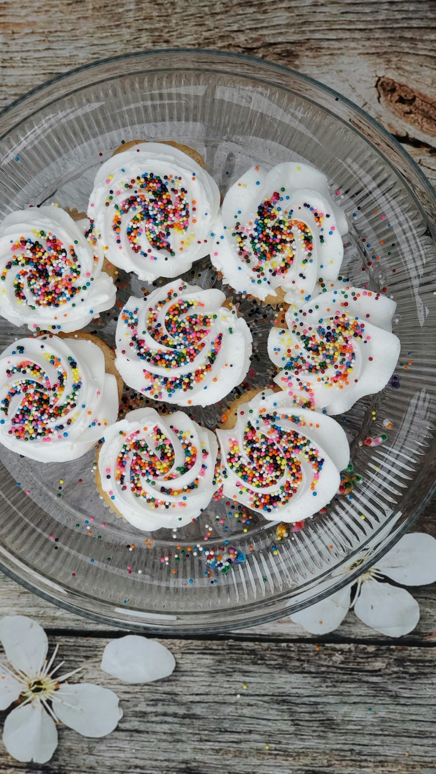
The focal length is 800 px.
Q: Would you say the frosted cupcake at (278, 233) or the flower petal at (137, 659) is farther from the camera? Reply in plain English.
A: Out of the frosted cupcake at (278, 233) and the flower petal at (137, 659), the one further from the camera is the flower petal.
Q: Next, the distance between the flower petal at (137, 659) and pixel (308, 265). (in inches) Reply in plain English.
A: Taking depth into account, the flower petal at (137, 659) and pixel (308, 265) are 9 in apart.
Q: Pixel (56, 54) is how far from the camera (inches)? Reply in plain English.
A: In this image, the depth of pixel (56, 54) is roughly 17 in.
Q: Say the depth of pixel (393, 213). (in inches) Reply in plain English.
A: Looking through the camera, pixel (393, 213) is about 15 in away.
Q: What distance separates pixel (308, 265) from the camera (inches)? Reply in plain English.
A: The z-distance from the camera to pixel (308, 265) is 15 in.
